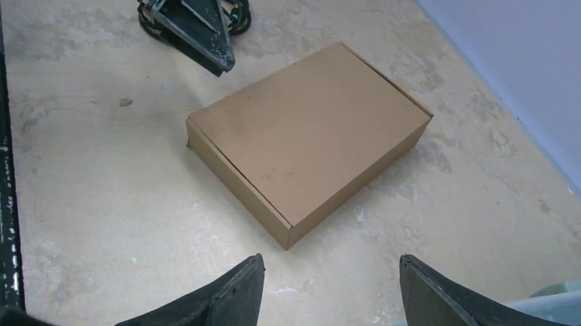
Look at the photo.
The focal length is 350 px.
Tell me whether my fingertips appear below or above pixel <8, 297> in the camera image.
Above.
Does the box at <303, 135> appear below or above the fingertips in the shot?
Above.
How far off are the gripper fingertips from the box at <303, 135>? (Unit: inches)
11.4 in.
